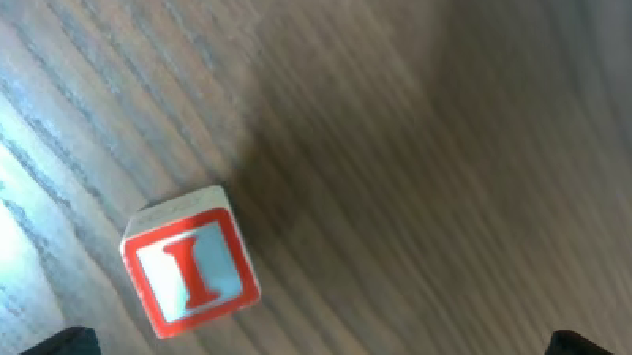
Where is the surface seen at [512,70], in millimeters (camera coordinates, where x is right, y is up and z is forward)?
(70, 38, 183)

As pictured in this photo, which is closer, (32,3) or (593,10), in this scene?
(32,3)

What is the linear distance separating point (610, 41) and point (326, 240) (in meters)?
0.131

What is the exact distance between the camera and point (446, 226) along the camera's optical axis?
18.8cm

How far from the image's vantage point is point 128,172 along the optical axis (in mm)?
157

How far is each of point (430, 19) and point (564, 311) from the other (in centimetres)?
13.0

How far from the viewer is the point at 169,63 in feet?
0.507

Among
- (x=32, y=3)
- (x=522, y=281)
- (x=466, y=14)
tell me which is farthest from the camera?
(x=522, y=281)

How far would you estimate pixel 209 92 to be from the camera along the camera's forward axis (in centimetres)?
15.9

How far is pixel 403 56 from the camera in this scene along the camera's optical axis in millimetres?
172

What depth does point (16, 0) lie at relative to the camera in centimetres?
14.2

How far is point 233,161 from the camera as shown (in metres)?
0.164

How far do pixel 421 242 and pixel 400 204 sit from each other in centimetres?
1.7

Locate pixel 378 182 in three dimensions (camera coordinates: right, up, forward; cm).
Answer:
(2.2, -0.2, 17.8)

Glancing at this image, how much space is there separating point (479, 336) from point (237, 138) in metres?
0.122

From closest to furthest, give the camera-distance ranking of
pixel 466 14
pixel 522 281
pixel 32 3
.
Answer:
pixel 32 3, pixel 466 14, pixel 522 281

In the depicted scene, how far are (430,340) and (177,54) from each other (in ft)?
0.448

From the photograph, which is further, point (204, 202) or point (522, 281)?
point (522, 281)

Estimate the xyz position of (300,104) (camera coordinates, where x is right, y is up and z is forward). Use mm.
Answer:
(-5, 24, 166)

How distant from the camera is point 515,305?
202 millimetres

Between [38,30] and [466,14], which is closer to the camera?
[38,30]

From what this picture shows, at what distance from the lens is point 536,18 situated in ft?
0.597
